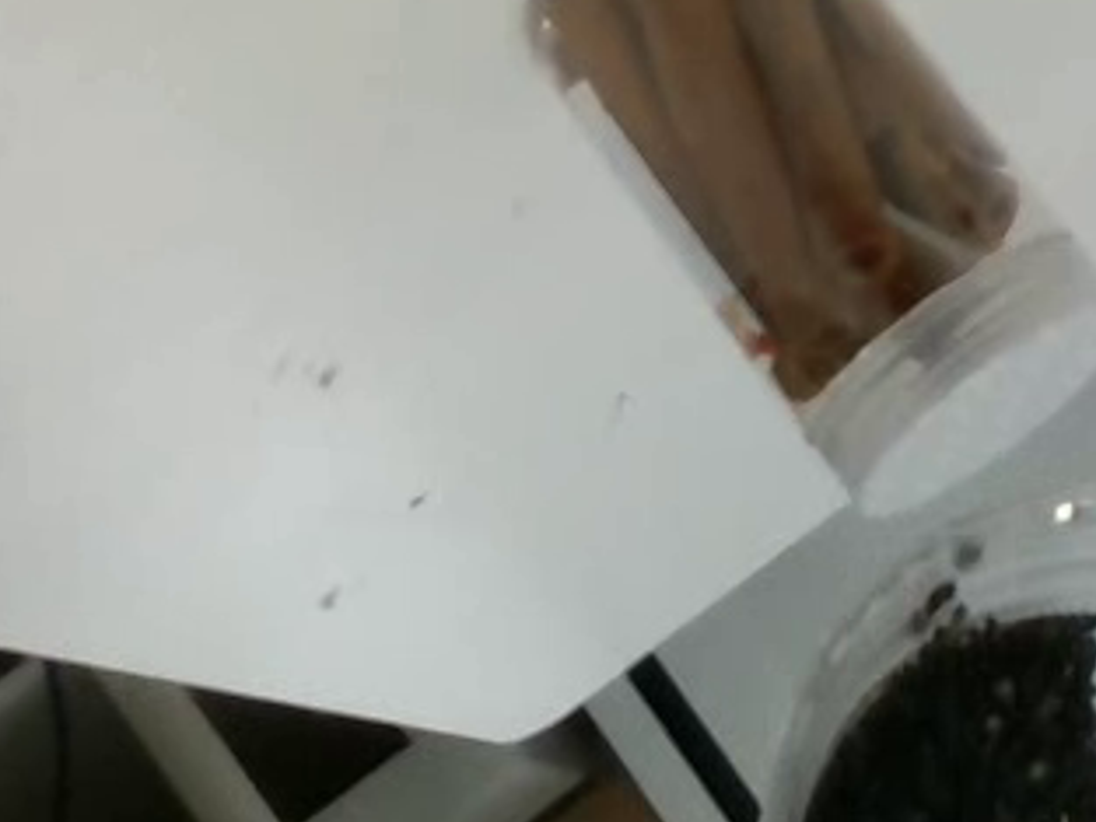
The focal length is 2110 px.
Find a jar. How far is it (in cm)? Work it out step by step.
Pixel: (870, 250)
Opposite edges: (691, 261), (936, 74)
Size in pixels = sqrt((936 - 691)^2 + (261 - 74)^2) = 308 px
Physical size ≈ 5.8 cm
Distance = focal length * physical size / size in pixels = 2110 * 5.8 / 308 = 39.7 cm
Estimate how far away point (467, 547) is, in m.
0.651
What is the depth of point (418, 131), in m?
0.431
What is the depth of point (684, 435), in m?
0.685
